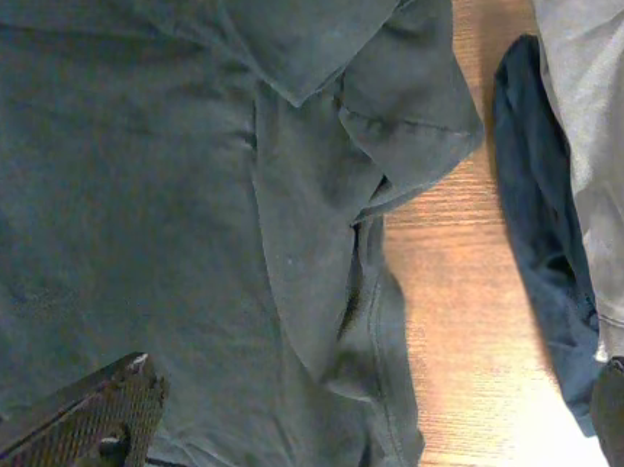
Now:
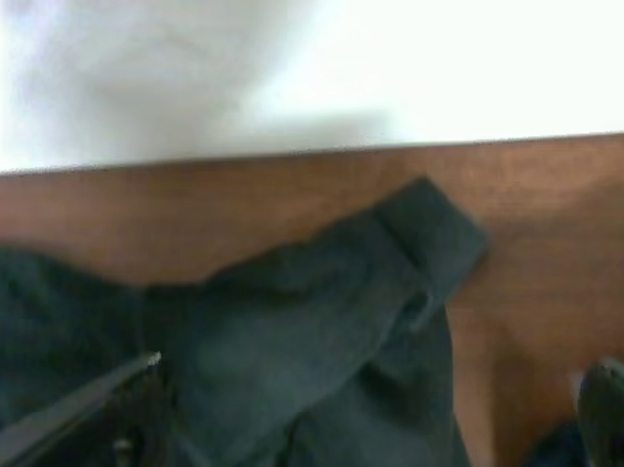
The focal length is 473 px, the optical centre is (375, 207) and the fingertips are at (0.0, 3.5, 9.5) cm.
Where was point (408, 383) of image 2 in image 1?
[420, 31]
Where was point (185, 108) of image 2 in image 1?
out of view
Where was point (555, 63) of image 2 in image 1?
out of view
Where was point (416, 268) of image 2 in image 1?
out of view
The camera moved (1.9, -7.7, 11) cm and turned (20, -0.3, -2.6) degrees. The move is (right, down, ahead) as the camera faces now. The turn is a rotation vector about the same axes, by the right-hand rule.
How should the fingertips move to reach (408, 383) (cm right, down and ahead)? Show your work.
Same point in image 1: (420, 31)
Lens distortion: small
Without the rotation = (420, 31) rotated by (-20, 0.3, 2.6) degrees = (423, 206)
Parallax in y = 206 - 383 = -177 px
Pixels from centre = 206 - 207 = -1 px
Depth = (focal length * move down - pixels from centre * move ahead) / parallax = (473 * (-7.7) - (-1) * 11) / (-177) = (-3642.1 - (-11)) / (-177) = -3631.1 / (-177) = 20.5 cm
Right of the camera = (x - centre x) * depth / focal length = (408 - 375) * 20.5 / 473 = 1.4 cm
Down from the camera = (y - centre y) * depth / focal length = (383 - 207) * 20.5 / 473 = 7.6 cm
From the fingertips = (right, down, depth) - fingertips = (1.4, 7.6, 20.5) - (0.0, 3.5, 9.5) = (1.4, 4.1, 11.0) cm
Between the fingers? no
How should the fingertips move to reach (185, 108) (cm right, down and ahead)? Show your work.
Same point in image 1: out of view, so can't triangulate
Estimated depth: about 21.1 cm
Right of the camera = (x - centre x) * depth / focal length = (185 - 375) * 21.1 / 473 = -8.5 cm
Down from the camera = (y - centre y) * depth / focal length = (108 - 207) * 21.1 / 473 = -4.4 cm
From the fingertips = (right, down, depth) - fingertips = (-8.5, -4.4, 21.1) - (0.0, 3.5, 9.5) = (-8.5, -7.9, 11.6) cm
Between the fingers? no
